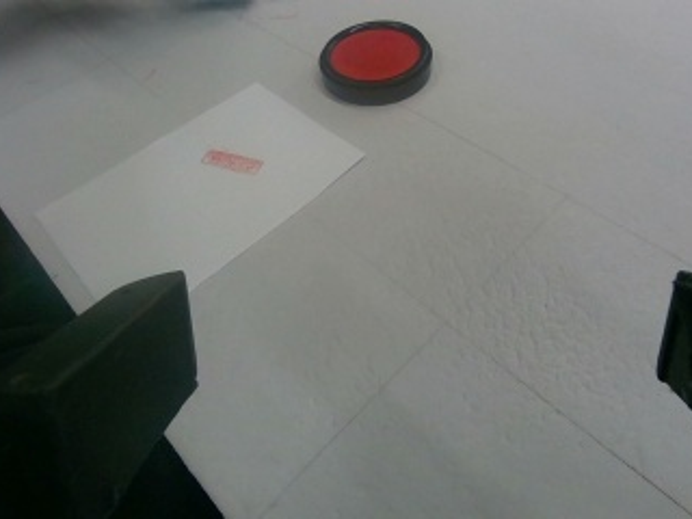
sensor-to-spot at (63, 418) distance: 59 mm
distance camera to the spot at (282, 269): 220 mm
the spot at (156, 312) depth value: 79 mm
